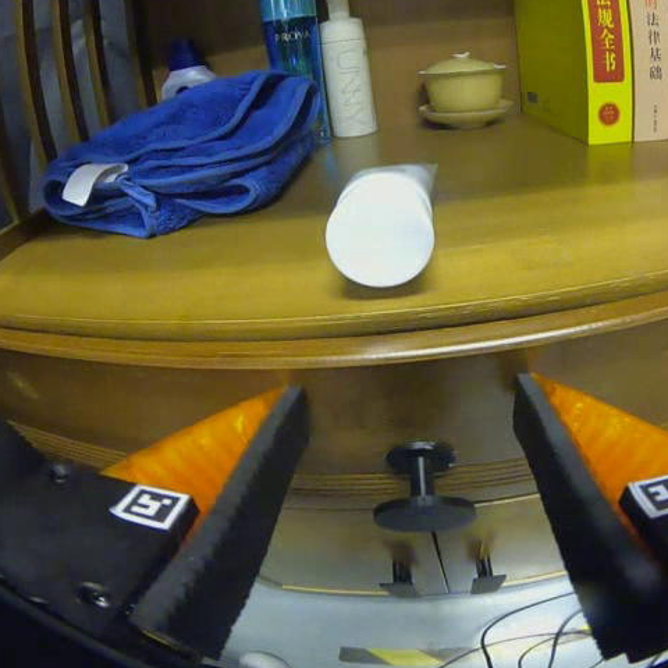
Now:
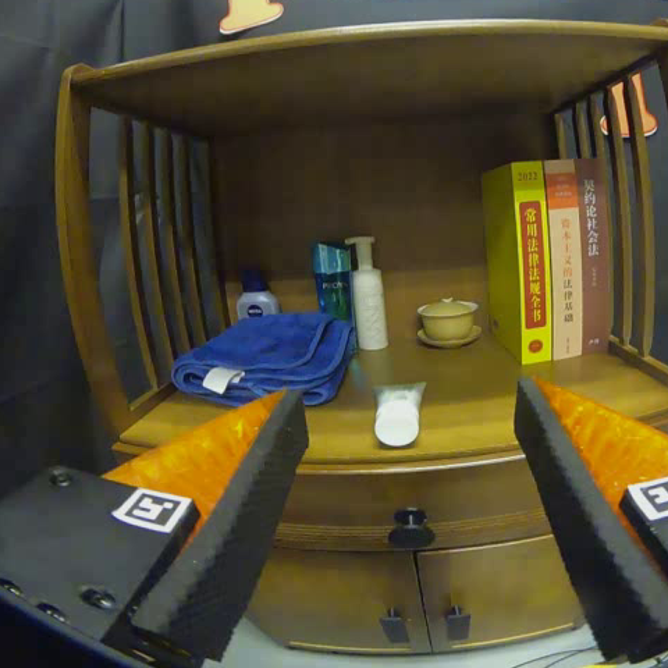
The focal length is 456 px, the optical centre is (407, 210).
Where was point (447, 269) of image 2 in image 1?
[459, 20]
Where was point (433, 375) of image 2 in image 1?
[446, 157]
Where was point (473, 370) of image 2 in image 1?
[512, 149]
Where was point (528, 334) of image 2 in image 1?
[597, 92]
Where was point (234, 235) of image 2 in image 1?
[161, 9]
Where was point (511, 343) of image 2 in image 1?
[565, 113]
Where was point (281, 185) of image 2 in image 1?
out of view
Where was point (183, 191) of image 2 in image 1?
out of view
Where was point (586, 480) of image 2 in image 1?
on the gripper
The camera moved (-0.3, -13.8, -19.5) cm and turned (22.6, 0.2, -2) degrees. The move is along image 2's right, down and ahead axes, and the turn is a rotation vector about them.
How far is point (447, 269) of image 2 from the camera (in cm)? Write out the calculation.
Same point in image 1: (459, 20)
Lens distortion: too large to triangulate
Depth by eye ≈ 68.5 cm
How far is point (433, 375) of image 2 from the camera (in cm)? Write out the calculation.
Same point in image 1: (446, 157)
Lens distortion: too large to triangulate
Depth by eye ≈ 51.2 cm
